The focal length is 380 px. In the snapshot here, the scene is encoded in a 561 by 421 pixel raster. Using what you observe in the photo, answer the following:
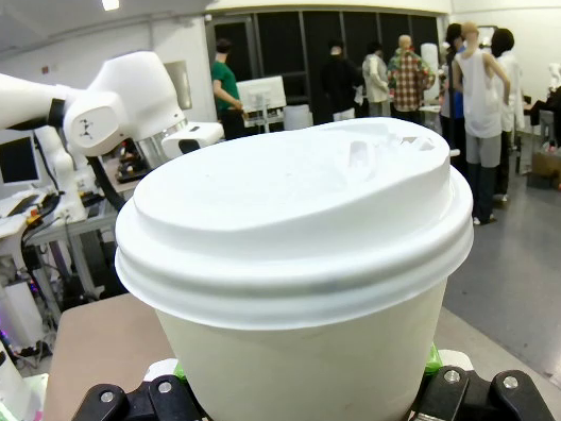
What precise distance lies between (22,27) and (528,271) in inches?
227.93

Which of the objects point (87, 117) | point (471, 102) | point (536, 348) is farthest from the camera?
point (471, 102)

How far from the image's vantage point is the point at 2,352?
2.160 feet

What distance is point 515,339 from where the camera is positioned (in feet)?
5.612

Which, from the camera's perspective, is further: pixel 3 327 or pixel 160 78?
pixel 3 327

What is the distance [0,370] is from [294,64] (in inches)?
256.77

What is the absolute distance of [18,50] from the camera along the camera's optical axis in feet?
15.410

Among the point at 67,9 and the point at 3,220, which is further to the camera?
the point at 67,9

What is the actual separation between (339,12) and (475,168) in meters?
4.738

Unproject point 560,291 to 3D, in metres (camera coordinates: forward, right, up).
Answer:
(1.989, 1.803, -0.507)

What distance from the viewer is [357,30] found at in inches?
259.00

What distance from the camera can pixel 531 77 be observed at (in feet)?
17.829

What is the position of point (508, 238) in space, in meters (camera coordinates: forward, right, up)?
(2.724, 1.825, -0.212)

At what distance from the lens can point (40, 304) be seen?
214.4cm

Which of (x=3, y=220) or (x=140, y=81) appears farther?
(x=3, y=220)

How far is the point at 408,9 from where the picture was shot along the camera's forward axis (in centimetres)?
683.2

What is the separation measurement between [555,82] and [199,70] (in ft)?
17.553

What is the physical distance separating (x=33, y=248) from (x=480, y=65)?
329.7 cm

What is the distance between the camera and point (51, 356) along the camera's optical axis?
200.3 centimetres

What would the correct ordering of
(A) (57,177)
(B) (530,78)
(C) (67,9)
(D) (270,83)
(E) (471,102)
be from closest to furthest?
(A) (57,177)
(E) (471,102)
(C) (67,9)
(D) (270,83)
(B) (530,78)

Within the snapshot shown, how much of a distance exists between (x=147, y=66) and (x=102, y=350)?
57.7 cm

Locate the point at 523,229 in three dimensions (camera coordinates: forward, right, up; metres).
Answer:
(2.853, 2.073, -0.142)

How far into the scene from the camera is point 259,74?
6.276 m
